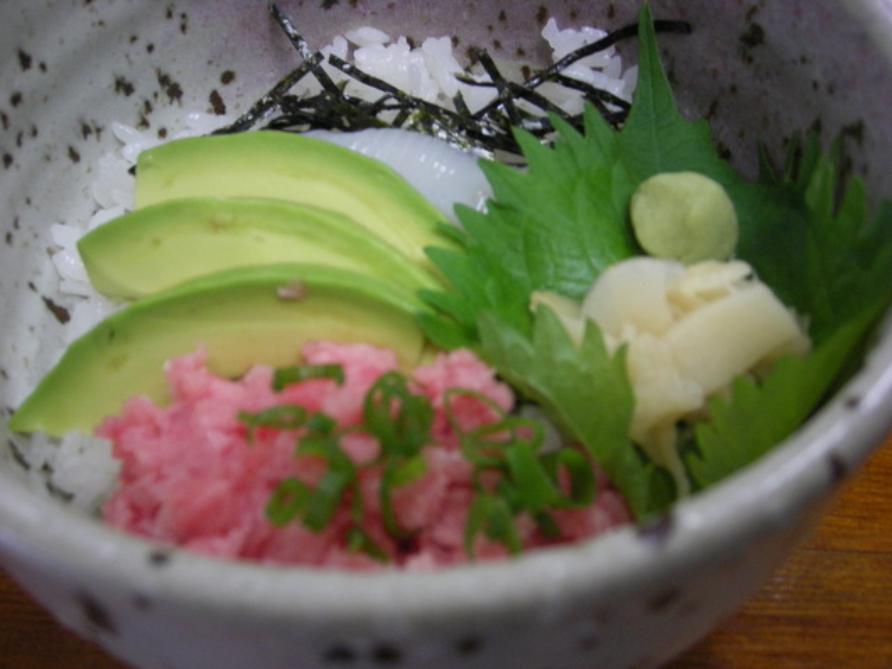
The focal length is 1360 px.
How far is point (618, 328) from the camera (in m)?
0.218
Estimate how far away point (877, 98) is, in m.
0.229
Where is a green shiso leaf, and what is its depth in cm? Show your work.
Location: (580, 396)
Opposite edges: (491, 315), (669, 502)
Apparent size = √((669 - 491)² + (502 - 315)²) = 258 px
True size ≈ 4.0 cm
Distance from the camera = focal length · true size / apparent size = 1360 · 4.0 / 258 = 21.1 cm
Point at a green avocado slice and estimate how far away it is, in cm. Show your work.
Location: (222, 331)
Opposite edges: (13, 414), (402, 289)
Apparent size = √((402 - 13)² + (414 - 289)²) = 409 px
True size ≈ 6.7 cm
Distance from the camera = focal length · true size / apparent size = 1360 · 6.7 / 409 = 22.3 cm
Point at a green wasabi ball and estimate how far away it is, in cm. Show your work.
Location: (685, 218)
Opposite edges: (632, 198), (736, 237)
Apparent size = √((736 - 632)² + (237 - 198)²) = 111 px
True size ≈ 1.9 cm
Distance from the camera = focal length · true size / apparent size = 1360 · 1.9 / 111 = 23.3 cm
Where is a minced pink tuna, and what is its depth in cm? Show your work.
Location: (240, 471)
Opposite edges: (114, 455), (616, 492)
Apparent size = √((616 - 114)² + (492 - 455)²) = 503 px
True size ≈ 7.5 cm
Distance from the camera = focal length · true size / apparent size = 1360 · 7.5 / 503 = 20.3 cm
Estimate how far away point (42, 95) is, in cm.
26.3
